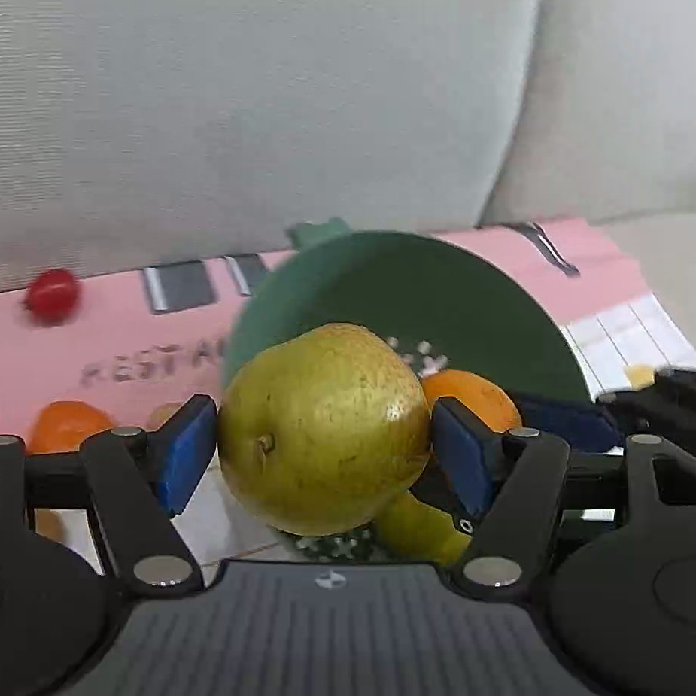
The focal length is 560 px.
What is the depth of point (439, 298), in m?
0.305
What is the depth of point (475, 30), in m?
0.342
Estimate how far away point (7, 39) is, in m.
0.211
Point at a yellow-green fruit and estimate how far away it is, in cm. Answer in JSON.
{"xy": [324, 424], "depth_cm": 11.7}
